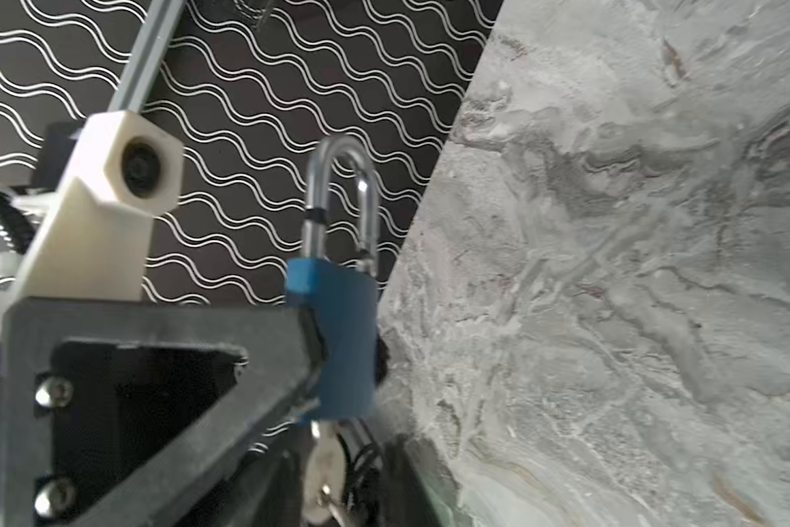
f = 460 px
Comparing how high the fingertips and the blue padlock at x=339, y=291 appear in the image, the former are lower.
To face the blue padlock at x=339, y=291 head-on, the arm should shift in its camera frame up.
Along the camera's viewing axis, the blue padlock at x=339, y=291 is 4.5 inches out.
